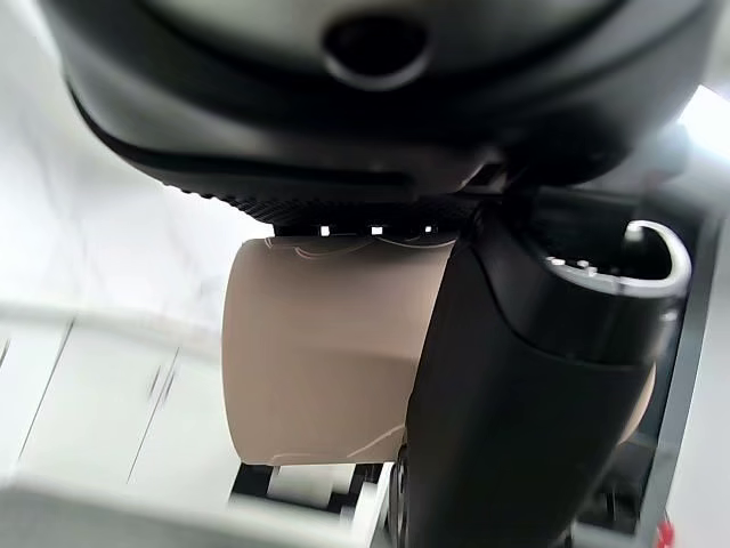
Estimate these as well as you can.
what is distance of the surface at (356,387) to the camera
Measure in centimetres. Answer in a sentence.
In camera coordinates, the surface at (356,387) has a depth of 9.0 centimetres.
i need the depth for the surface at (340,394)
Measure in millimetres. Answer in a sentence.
From the viewpoint of this photo, the surface at (340,394) is 90 millimetres away.
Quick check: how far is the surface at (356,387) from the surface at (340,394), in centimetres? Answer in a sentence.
Measured point to point, the surface at (356,387) and the surface at (340,394) are 0.5 centimetres apart.
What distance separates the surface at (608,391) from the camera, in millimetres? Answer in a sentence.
The surface at (608,391) sits 55 millimetres from the camera.
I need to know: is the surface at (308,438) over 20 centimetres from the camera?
No
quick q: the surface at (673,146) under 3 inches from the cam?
Yes
